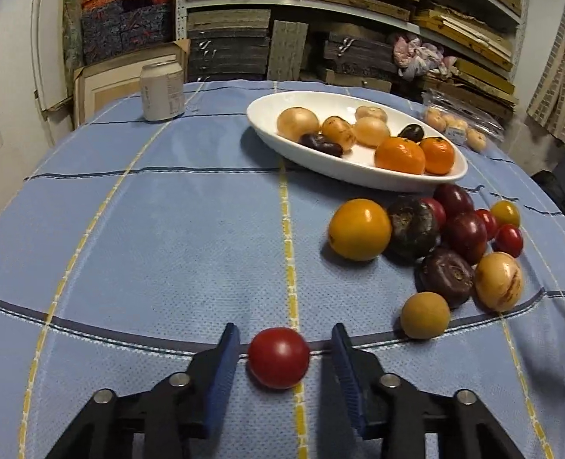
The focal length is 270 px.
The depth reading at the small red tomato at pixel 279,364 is 97 millimeters.
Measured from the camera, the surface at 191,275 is 150 millimeters away.
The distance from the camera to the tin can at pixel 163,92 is 311 millimeters.
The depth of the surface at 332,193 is 222 millimeters.
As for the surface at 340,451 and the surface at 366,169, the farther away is the surface at 366,169.
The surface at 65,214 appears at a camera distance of 181 millimeters.
